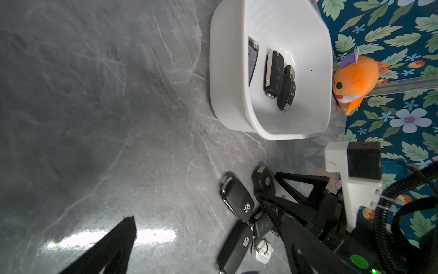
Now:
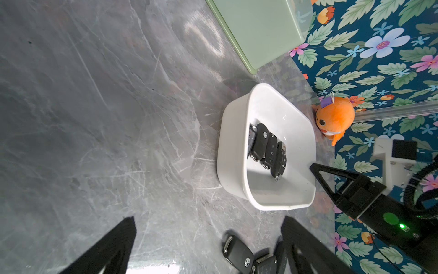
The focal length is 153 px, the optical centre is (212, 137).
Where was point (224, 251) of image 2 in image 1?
[222, 192]
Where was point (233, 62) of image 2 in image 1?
out of view
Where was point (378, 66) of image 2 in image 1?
[417, 19]
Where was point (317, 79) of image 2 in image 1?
[339, 37]
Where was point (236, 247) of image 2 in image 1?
[235, 188]
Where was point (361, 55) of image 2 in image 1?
[399, 2]
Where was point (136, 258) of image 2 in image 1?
[113, 169]
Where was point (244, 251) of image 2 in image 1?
[245, 196]
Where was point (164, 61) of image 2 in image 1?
out of view
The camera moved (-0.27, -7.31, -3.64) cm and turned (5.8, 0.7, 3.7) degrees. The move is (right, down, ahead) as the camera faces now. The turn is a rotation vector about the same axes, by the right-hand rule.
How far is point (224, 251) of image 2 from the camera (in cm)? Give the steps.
Match in image 1: (222, 192)
Lens distortion: small, but non-square pixels can throw off triangulation
Depth by eye ~ 22.2 cm
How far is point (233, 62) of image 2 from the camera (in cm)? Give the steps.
Match in image 1: out of view, so can't triangulate
Depth by eye ~ 27.8 cm
